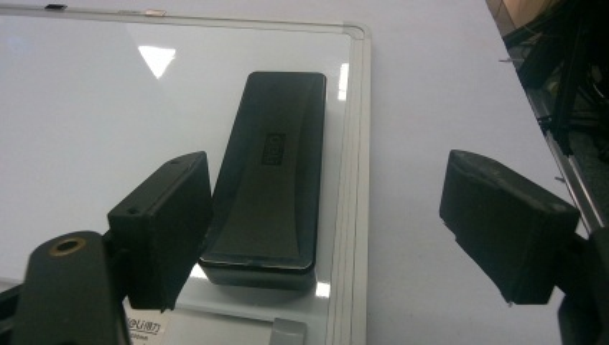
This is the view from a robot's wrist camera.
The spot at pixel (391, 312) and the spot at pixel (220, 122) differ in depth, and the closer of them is the spot at pixel (391, 312).
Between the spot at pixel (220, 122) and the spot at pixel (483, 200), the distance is 171 millimetres.
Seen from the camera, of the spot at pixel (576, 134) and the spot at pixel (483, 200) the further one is the spot at pixel (576, 134).
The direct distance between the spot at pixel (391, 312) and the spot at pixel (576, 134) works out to 1363 millimetres.
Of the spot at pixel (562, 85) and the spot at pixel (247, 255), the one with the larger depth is the spot at pixel (562, 85).
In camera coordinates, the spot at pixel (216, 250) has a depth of 130 millimetres.
